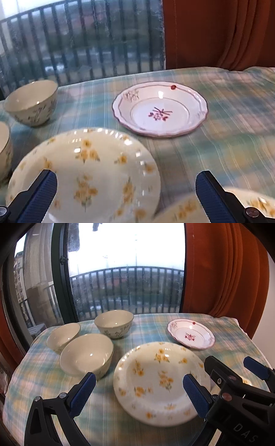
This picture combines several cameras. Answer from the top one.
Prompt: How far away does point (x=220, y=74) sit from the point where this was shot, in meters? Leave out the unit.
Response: 0.484

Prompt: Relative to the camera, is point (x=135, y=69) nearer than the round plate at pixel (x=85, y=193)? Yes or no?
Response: no

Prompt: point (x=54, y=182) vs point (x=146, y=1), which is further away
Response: point (x=146, y=1)

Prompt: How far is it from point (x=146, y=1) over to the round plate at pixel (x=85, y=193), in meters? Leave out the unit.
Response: 0.568

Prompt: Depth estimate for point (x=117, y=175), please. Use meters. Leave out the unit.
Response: 0.243

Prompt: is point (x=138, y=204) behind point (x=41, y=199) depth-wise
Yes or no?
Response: yes

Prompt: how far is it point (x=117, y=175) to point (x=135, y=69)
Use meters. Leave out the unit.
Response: 0.499

